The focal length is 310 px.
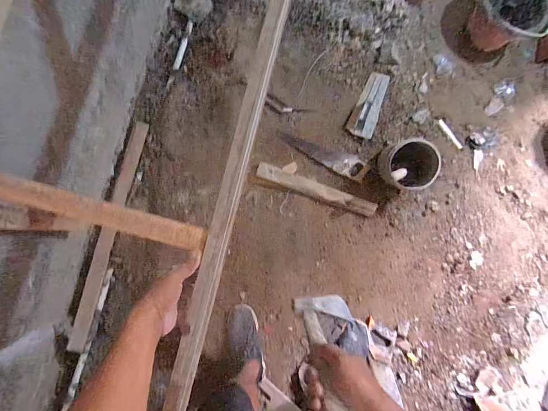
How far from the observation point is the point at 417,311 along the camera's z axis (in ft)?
3.955

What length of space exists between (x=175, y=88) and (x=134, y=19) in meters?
0.292

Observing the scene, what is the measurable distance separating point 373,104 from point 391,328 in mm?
888

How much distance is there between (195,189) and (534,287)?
4.462 feet

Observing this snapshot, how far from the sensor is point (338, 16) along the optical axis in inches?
52.87

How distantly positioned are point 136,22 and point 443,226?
1.430 meters

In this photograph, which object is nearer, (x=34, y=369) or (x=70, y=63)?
(x=70, y=63)

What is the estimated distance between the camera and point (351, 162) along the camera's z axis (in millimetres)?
1265

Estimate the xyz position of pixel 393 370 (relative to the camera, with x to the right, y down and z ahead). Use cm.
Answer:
(44.2, 60.9, 115.2)

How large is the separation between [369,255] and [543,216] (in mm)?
718

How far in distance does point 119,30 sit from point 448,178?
4.462 ft

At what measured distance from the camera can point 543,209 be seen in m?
1.258

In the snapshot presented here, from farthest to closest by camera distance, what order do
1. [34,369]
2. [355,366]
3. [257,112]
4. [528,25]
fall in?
[528,25]
[34,369]
[257,112]
[355,366]

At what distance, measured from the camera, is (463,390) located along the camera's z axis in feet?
3.808

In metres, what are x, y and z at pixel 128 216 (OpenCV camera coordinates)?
(-0.255, 0.019, 0.547)

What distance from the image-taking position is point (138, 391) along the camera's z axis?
1.247ft

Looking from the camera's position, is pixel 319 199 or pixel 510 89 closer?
pixel 319 199

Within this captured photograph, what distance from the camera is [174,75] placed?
138.9cm

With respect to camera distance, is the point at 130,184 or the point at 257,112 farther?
the point at 130,184

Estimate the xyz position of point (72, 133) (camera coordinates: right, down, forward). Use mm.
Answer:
(-634, -226, 985)

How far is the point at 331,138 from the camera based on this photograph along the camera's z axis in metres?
1.288

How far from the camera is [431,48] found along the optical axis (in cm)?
140.4

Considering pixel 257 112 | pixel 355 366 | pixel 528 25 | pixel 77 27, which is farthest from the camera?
pixel 528 25
